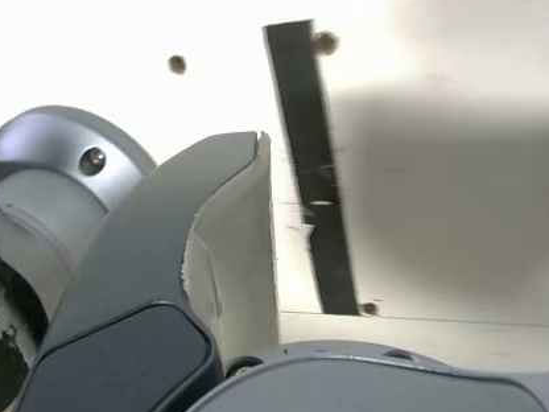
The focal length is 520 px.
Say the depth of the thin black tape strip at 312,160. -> 8.9in
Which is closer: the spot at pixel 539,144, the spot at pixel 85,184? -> the spot at pixel 539,144
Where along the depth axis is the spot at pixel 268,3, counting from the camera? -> 7.6in
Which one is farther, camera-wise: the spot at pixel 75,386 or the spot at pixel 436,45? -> the spot at pixel 436,45
